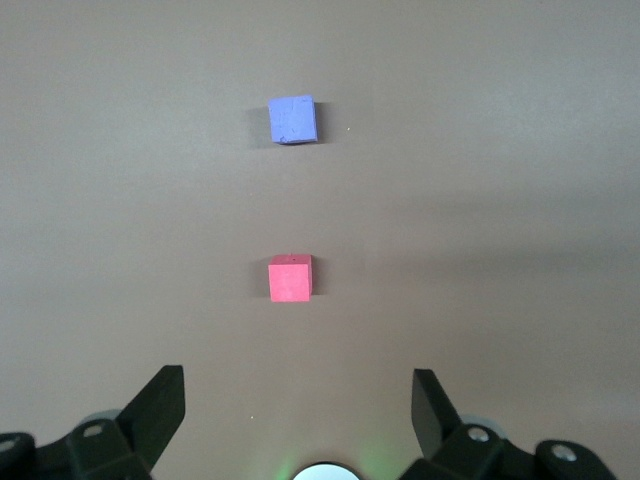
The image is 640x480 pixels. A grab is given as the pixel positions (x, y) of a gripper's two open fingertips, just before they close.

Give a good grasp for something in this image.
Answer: [[265, 276], [317, 276]]

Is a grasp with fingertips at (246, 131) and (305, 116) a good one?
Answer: No

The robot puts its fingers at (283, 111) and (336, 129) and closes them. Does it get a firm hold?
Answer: No

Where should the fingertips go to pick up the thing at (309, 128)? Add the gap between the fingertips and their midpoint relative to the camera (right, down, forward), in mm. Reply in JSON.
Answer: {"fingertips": [[266, 124], [323, 119]], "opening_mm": 82, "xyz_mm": [-41, -176, 559]}

